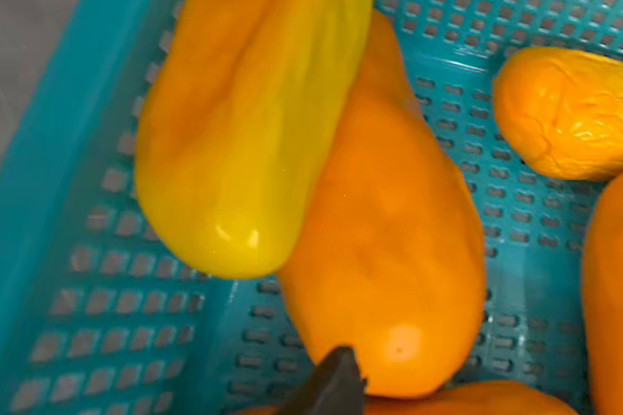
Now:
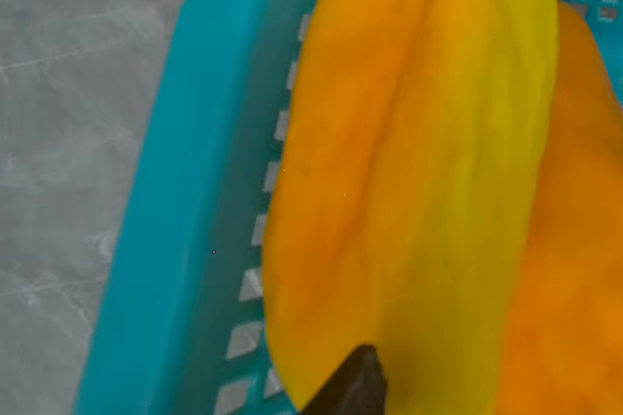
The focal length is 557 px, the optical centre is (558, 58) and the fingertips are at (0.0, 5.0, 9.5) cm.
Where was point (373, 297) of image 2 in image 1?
[230, 136]
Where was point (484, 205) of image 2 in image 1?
[311, 93]
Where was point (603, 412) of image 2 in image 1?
[372, 253]
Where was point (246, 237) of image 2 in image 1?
[128, 109]
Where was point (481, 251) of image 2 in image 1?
[305, 124]
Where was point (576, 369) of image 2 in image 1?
[356, 228]
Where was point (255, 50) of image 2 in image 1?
out of view
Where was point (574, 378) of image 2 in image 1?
[354, 233]
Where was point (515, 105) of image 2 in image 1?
[338, 43]
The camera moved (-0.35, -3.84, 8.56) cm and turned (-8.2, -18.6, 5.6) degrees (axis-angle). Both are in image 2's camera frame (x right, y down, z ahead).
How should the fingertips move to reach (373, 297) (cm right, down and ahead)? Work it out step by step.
In image 1: (230, 136)
Lens distortion: small
Corrected for the turn = (230, 136) rotated by (8.2, 18.6, -5.6) degrees = (447, 70)
Shift in y = 70 − 297 = -227 px
Pixels from centre = 70 − 58 = 12 px
Depth = (focal length × move down − pixels from centre × move ahead) ÷ shift = (557 × (-3.84) − 12 × 8.56) ÷ (-227) = (-2138.88 − 102.72) ÷ (-227) = -2241.6 ÷ (-227) = 9.9 cm
Right of the camera ≈ -3.3 cm
Down from the camera ≈ 4.0 cm
Offset = (right, down, depth) − fingertips = (-3.3, 4.0, 9.9) − (0.0, 5.0, 9.5) = (-3.3, -1.0, 0.4) cm
Between the fingers? maybe
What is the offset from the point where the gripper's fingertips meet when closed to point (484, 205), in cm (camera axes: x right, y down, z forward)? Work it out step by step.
In image 1: (311, 93)
Lens distortion: small
Corrected for the turn = (311, 93) rotated by (8.2, 18.6, -5.6) degrees = (507, 27)
Shift in y = 27 − 205 = -178 px
Pixels from centre = 27 − 58 = -31 px
Depth = (focal length × move down − pixels from centre × move ahead) ÷ shift = (557 × (-3.84) − (-31) × 8.56) ÷ (-178) = (-2138.88 − (-265.36)) ÷ (-178) = -1873.52 ÷ (-178) = 10.5 cm
Right of the camera ≈ -1.4 cm
Down from the camera ≈ 2.6 cm
Offset = (right, down, depth) − fingertips = (-1.4, 2.6, 10.5) − (0.0, 5.0, 9.5) = (-1.4, -2.4, 1.0) cm
Between the fingers? no
